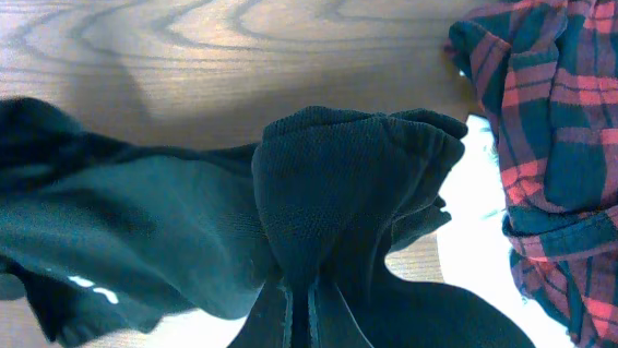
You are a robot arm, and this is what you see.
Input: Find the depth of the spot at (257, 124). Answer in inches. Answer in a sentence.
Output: From the lens, the spot at (257, 124) is about 14.8 in away.
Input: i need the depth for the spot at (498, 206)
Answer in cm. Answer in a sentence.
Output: The distance between the lens and the spot at (498, 206) is 31.7 cm.
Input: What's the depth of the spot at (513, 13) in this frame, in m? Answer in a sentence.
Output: Seen from the camera, the spot at (513, 13) lies at a depth of 0.305 m.
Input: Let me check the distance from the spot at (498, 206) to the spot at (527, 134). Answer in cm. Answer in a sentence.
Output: A straight line from the spot at (498, 206) to the spot at (527, 134) would be 7.0 cm long.
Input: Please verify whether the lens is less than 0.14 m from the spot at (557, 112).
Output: no
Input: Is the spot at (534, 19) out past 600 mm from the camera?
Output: no
